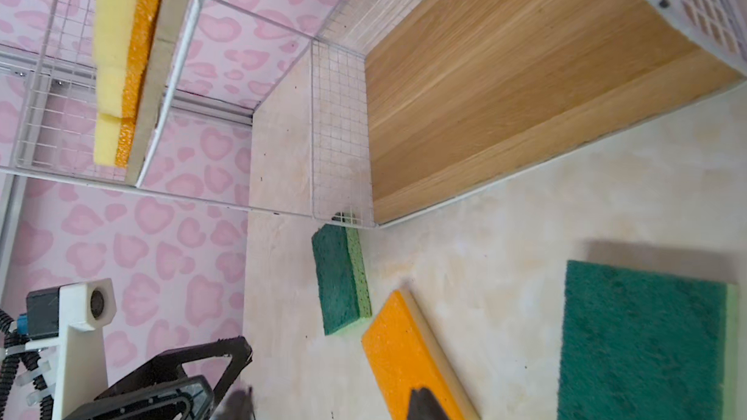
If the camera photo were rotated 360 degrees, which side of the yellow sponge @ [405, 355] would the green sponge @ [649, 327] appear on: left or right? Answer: Right.
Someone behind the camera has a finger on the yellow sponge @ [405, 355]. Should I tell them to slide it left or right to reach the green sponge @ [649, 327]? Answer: Right.
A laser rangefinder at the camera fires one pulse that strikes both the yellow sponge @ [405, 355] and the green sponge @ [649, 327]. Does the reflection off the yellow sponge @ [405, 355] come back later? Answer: Yes.
